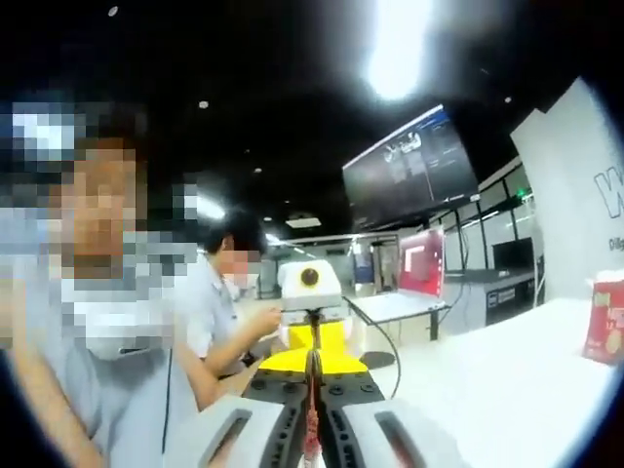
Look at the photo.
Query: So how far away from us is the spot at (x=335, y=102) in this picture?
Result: 174.8 centimeters
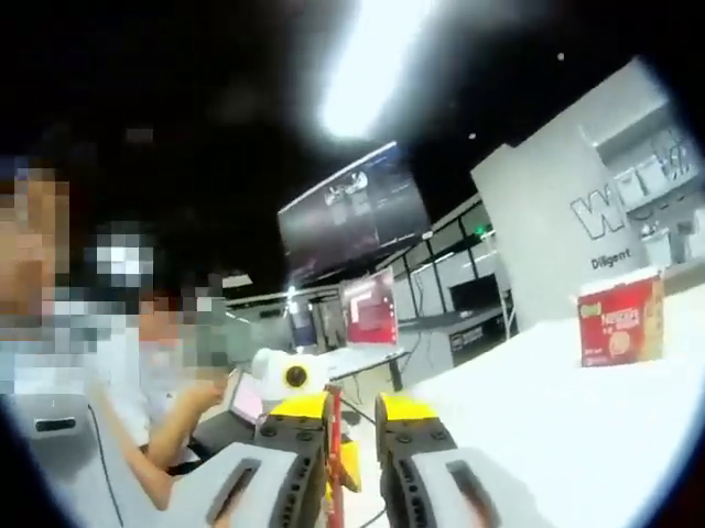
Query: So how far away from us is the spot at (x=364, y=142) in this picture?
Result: 197.0 centimeters
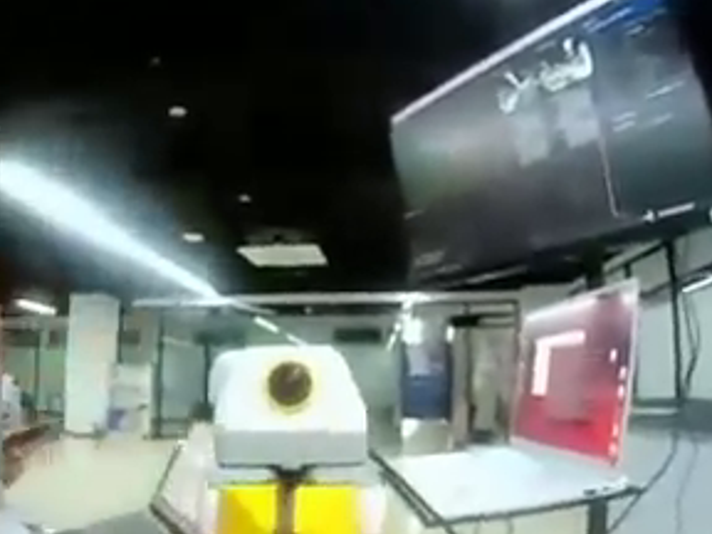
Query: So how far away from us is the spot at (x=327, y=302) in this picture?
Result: 540.1 centimeters
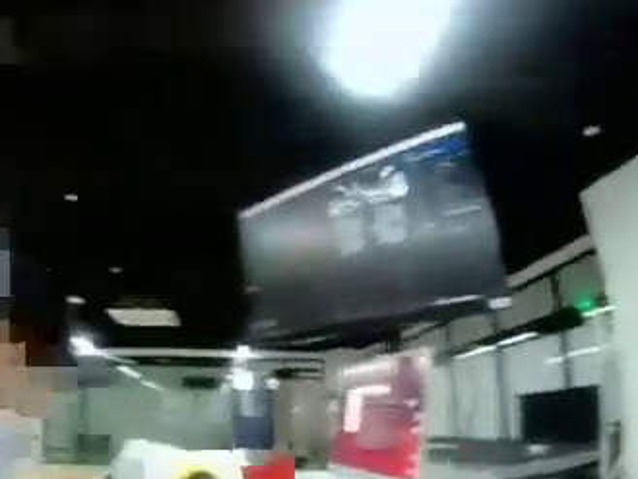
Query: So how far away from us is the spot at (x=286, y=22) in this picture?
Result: 172.5 centimeters
